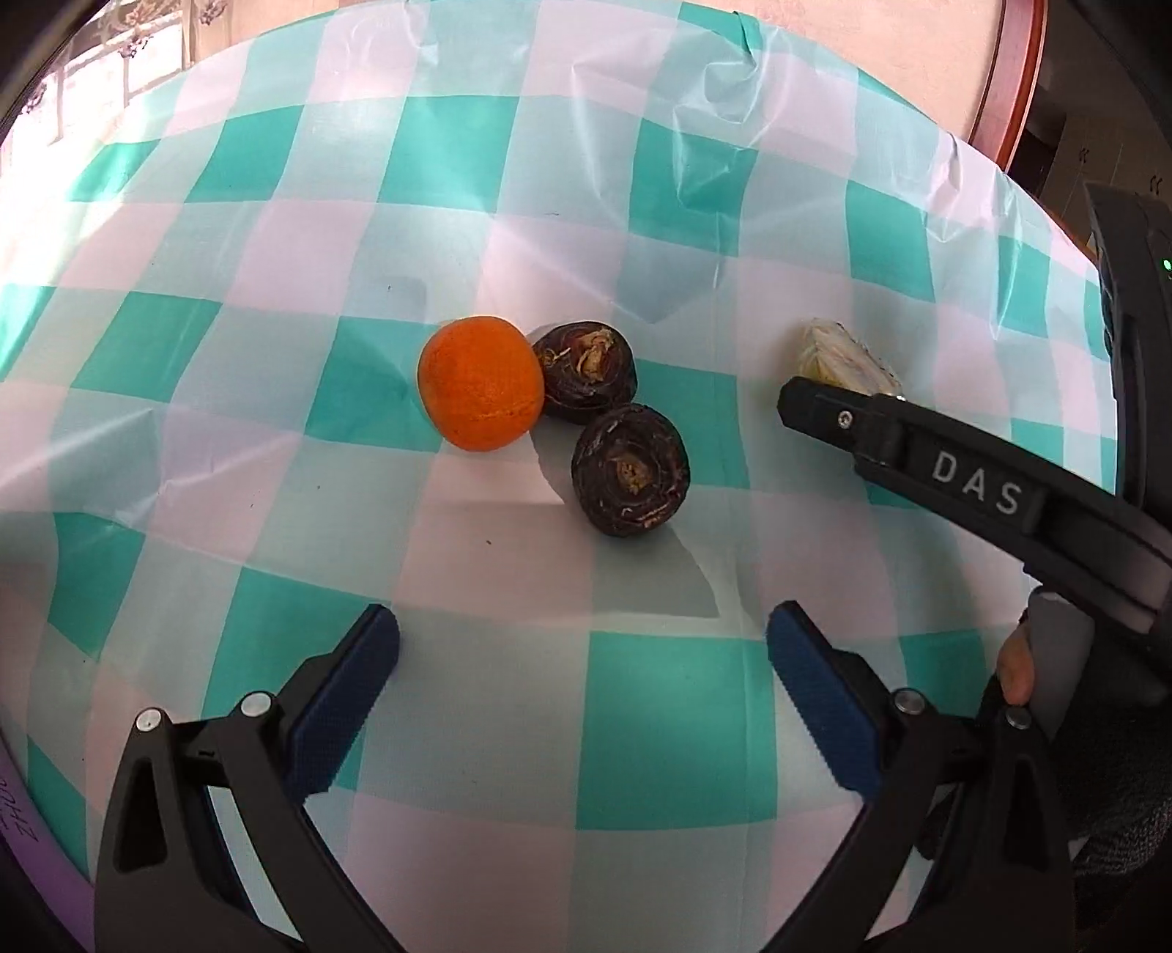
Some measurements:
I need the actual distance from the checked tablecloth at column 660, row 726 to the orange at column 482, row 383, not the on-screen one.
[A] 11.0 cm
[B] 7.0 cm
[A]
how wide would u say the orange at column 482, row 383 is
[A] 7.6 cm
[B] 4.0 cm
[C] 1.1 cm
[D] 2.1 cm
[B]
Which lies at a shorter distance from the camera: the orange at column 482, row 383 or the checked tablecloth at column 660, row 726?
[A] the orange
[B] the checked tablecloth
[B]
